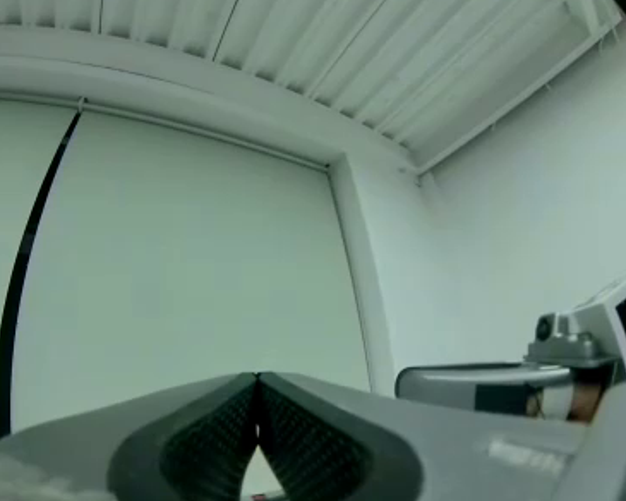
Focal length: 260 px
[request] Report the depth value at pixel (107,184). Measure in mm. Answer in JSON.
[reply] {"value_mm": 901}
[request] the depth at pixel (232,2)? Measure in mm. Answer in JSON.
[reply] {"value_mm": 897}
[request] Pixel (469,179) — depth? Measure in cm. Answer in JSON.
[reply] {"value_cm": 200.1}
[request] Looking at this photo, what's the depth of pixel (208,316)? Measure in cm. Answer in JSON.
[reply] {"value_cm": 101.0}
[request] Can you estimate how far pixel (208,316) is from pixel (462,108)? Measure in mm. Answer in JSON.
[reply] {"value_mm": 2314}
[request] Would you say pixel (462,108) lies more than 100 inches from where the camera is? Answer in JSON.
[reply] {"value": false}
